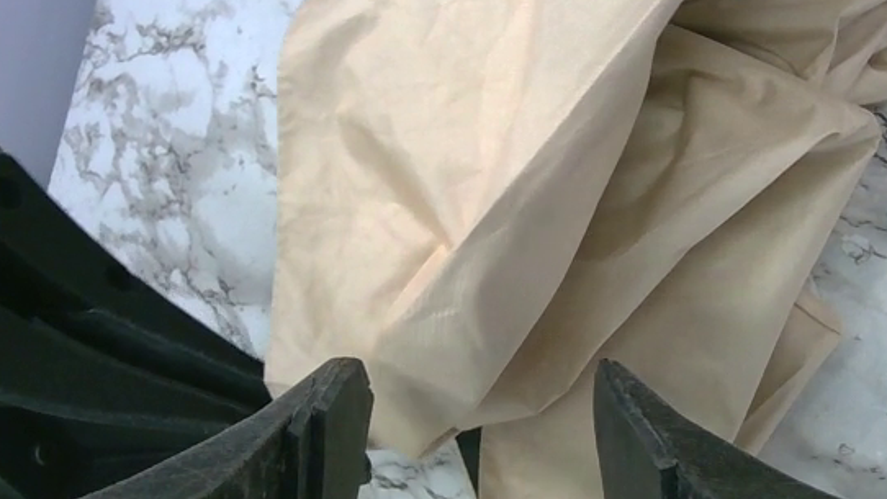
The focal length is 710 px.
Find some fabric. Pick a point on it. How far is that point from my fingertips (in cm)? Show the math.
Where the fingertips would meet: pixel (478, 377), depth ≈ 14.9 cm
Fabric: pixel (588, 62), depth ≈ 13.7 cm
Ahead = object depth − fingertip depth = 13.7 − 14.9 = -1.2 cm
Right of the fingertips ≈ 2.2 cm
Down from the fingertips ≈ -6.2 cm
Total distance = √(ahead² + right² + down²) = √((-1.2)² + 2.2² + (-6.2)²) = 6.7 cm
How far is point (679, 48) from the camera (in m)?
0.167
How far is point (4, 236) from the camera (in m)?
0.162
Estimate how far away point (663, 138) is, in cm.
16.9
